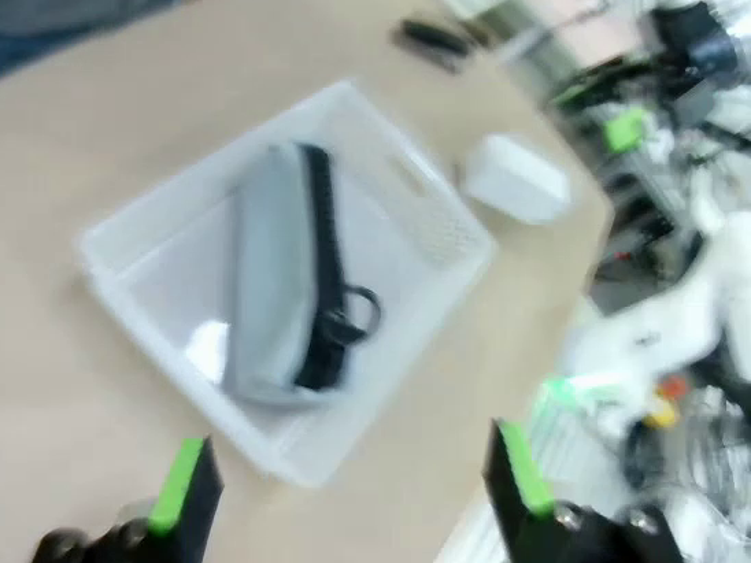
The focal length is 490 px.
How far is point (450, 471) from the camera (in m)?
0.45
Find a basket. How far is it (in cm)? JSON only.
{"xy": [134, 278], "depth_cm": 36.1}
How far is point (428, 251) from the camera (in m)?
0.51
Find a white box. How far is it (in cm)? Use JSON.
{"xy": [518, 178], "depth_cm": 54.1}
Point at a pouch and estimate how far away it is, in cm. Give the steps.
Pixel: (278, 285)
Edges: (299, 405), (312, 144)
Size in pixels = √((312 − 299)² + (405 − 144)²) = 261 px
Physical size ≈ 20.7 cm
Distance from the camera = focal length × physical size ÷ size in pixels = 490 × 20.7 ÷ 261 = 38.9 cm
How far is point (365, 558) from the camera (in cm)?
38.0
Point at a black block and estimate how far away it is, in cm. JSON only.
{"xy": [436, 39], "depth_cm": 67.4}
